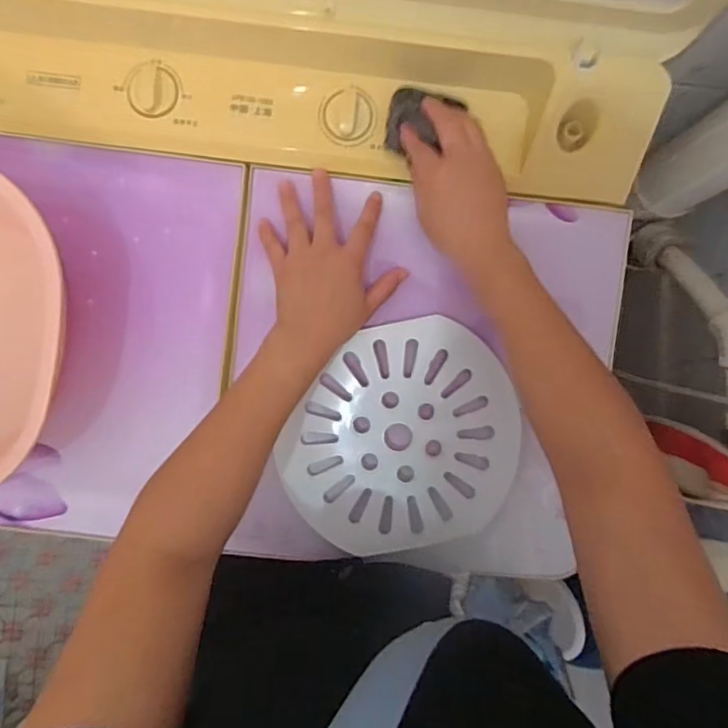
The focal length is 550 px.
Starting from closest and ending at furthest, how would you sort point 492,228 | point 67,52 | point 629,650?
1. point 629,650
2. point 492,228
3. point 67,52

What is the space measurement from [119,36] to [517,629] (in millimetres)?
622

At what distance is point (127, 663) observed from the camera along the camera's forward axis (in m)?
0.298

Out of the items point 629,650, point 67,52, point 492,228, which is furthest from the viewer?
point 67,52

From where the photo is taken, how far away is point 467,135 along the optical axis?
45.8cm

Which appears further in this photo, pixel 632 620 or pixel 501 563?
pixel 501 563

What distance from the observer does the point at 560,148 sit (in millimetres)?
502

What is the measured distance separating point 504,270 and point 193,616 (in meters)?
0.328

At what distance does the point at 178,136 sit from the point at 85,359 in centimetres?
22.6

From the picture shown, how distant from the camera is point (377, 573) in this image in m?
0.501

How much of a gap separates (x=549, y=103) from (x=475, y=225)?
0.134 m

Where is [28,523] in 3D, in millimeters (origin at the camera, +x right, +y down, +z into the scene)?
(-321, 153, 529)

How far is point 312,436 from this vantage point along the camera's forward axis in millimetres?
520

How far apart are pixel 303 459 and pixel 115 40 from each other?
1.352 feet

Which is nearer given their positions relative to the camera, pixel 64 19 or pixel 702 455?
pixel 64 19

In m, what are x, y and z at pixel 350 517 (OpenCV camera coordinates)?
(-0.012, 0.145, 0.521)

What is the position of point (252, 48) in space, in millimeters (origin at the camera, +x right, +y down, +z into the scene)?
(-99, -281, 494)

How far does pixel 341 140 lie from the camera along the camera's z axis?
1.677 ft

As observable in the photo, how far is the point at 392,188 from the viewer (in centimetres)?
52.6

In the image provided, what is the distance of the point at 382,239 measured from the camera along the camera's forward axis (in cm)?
52.5

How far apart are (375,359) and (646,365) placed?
546 mm

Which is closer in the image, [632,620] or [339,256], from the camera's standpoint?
[632,620]

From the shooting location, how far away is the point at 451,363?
51.7 centimetres
